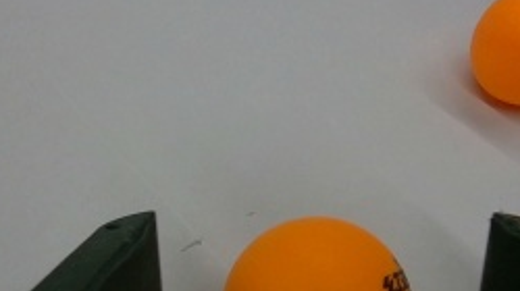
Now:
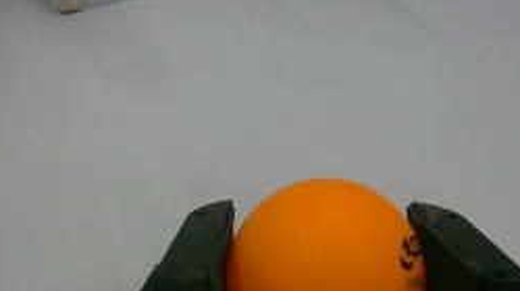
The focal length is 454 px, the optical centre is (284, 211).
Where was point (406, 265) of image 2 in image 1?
on the gripper
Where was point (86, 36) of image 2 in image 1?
out of view
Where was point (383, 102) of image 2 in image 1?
out of view
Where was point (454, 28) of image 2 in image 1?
out of view
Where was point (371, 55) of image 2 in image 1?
out of view
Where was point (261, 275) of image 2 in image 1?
moved
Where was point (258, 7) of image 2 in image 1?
out of view
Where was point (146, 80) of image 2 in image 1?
out of view
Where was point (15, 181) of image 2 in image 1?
out of view
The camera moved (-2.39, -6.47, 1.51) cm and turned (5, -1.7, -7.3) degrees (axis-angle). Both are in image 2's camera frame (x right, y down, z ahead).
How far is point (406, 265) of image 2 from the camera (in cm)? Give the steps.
Same point in image 1: it moves with the camera, so can't triangulate
Estimated depth ≈ 7.3 cm
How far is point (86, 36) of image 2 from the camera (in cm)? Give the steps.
Same point in image 1: out of view, so can't triangulate
Estimated depth ≈ 22.9 cm
